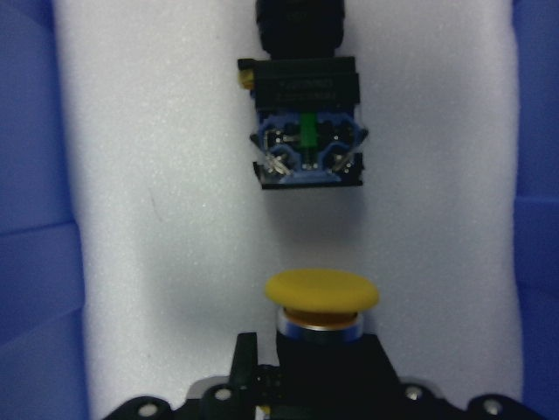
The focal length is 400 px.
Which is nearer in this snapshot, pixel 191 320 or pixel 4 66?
pixel 4 66

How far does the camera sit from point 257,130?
4.99 inches

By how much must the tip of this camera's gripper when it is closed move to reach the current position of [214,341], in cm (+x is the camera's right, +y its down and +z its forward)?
(-3.9, -0.6, 0.0)

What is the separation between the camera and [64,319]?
0.146m

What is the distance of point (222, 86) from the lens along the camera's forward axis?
0.505 feet

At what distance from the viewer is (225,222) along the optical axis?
0.157m

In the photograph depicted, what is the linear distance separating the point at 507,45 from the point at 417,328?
113 mm

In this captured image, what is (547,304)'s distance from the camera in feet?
0.464

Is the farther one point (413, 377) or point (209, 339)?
point (209, 339)

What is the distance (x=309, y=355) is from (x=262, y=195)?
6.1 cm

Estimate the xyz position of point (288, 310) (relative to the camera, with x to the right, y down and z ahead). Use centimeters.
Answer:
(0.2, 3.2, 13.4)

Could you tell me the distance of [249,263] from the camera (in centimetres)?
15.8

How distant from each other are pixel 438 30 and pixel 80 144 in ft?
0.467

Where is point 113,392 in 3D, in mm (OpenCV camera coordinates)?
(-67, 72, 161)

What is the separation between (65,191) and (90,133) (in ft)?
0.078

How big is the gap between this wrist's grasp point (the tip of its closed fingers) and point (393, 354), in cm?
3.2

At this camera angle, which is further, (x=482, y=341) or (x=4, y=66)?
(x=482, y=341)

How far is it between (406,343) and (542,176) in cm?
7.9

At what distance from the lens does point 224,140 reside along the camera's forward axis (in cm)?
15.5

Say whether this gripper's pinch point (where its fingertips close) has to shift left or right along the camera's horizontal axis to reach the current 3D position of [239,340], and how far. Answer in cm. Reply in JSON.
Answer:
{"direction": "left", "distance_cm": 2.8}

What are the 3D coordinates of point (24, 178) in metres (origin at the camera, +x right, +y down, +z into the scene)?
(-0.083, -0.011, 0.131)

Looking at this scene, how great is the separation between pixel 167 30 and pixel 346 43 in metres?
0.068

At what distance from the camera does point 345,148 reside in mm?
126

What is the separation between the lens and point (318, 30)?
12.4cm
